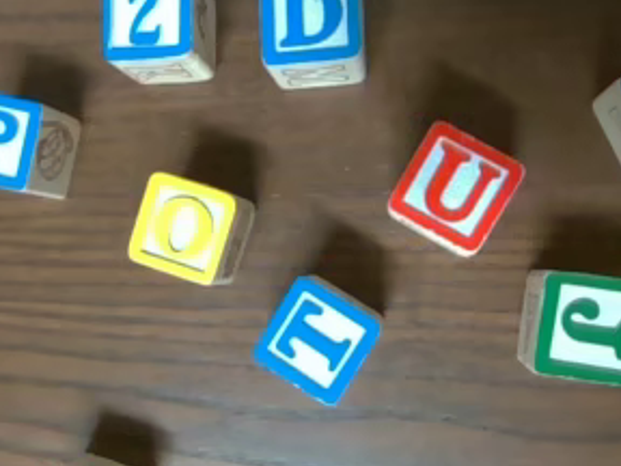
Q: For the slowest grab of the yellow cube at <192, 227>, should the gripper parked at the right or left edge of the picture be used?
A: Right.
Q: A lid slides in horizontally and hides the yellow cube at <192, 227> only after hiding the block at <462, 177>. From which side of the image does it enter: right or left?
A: Right.
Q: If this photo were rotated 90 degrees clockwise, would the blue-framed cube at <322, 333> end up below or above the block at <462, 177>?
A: Above.
